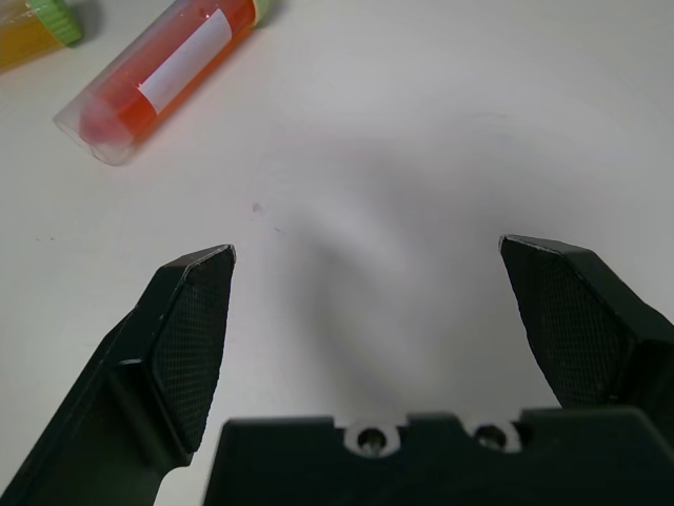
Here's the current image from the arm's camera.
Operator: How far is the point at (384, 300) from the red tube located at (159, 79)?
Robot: roughly 5.2 in
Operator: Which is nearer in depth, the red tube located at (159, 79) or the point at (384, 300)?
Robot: the point at (384, 300)
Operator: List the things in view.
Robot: Orange-red tube, yellow container with green lid, black gripper, pale surface
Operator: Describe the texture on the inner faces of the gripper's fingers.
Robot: They have a fine, grid-like texture.
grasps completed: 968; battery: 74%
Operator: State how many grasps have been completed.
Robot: 968 grasps have been completed.
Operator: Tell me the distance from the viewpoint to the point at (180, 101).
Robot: roughly 7.5 in
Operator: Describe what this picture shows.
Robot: A black gripper with two open fingers is over a pale, smooth surface, with an orange-red tube and part of a yellow container with a green lid near the top left.
